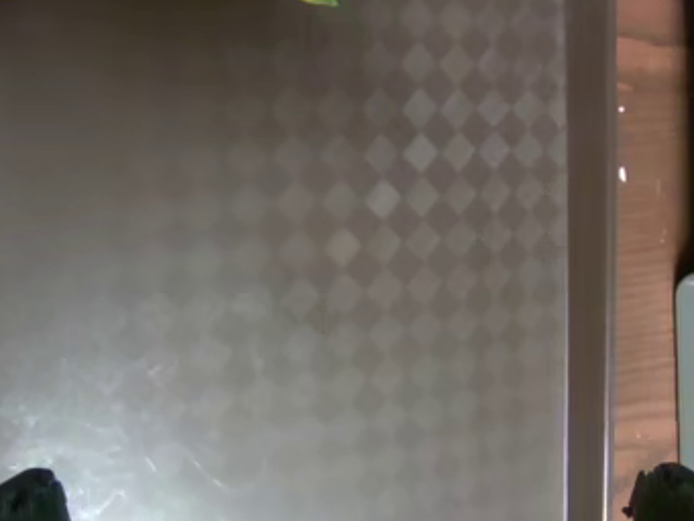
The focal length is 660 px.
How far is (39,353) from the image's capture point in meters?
0.217

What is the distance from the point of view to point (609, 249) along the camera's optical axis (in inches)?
11.37

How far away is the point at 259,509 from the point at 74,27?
0.600ft

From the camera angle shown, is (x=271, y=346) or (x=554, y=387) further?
(x=554, y=387)

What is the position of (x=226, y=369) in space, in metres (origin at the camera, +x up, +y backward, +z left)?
(-0.040, -0.242, 0.044)

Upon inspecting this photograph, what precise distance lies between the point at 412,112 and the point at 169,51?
0.310 ft

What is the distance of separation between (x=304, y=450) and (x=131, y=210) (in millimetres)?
111

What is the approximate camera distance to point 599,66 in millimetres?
283

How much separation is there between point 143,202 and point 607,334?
0.204 metres

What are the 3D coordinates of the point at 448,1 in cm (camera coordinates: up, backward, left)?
(10.4, -26.5, -4.1)

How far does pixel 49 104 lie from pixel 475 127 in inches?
6.34

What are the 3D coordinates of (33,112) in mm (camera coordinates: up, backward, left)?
(47, -211, 100)

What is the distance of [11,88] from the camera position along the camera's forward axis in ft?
0.681

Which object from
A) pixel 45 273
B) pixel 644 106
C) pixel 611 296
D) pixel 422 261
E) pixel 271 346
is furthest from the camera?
pixel 644 106

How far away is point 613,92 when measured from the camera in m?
0.282

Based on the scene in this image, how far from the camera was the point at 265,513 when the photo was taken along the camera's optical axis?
9.92 inches

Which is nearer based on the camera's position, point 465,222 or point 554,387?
point 465,222

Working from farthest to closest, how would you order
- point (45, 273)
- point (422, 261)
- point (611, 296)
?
point (611, 296) > point (422, 261) > point (45, 273)

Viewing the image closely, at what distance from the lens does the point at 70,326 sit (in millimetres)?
220

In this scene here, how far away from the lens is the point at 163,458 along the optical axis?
0.235 metres

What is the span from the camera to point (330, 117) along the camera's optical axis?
0.250 m

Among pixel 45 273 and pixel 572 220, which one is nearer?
pixel 45 273

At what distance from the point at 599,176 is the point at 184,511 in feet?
0.713
